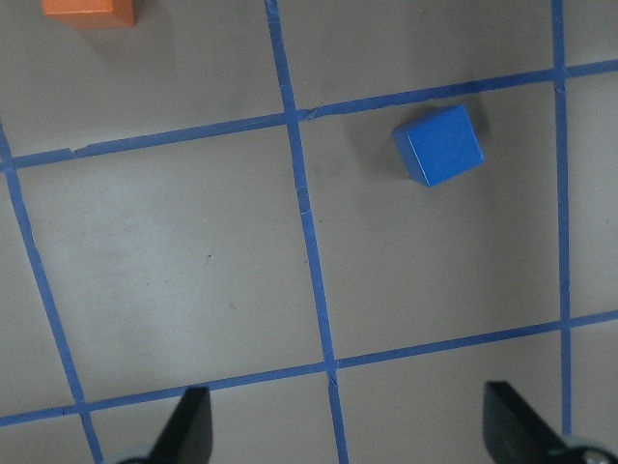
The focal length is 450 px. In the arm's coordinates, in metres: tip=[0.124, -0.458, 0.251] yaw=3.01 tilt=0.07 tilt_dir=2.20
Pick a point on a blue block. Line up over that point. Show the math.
Blue block: pixel (438, 144)
Spot straight below the gripper: (310, 249)
Offset right in the picture ≈ 0.099 m
Offset up in the picture ≈ 0.091 m
Picture right, in the arm's axes = (cos(yaw), sin(yaw)) = (cos(3.01), sin(3.01)) = (-0.991, 0.131)
Picture up, in the arm's axes = (-sin(yaw), cos(yaw)) = (-0.131, -0.991)
Move = offset right × picture right + offset up × picture up = 0.099 × (-0.991, 0.131) + 0.091 × (-0.131, -0.991) = (-0.110, -0.077) m
Goal = tip + move = (0.124, -0.458) + (-0.110, -0.077) = (0.014, -0.535) m
Length of the move = √((-0.110)² + (-0.077)²) = 0.134 m
Lined up before moving (within 0.02 m)? 0.134 ≥ 0.02, so no
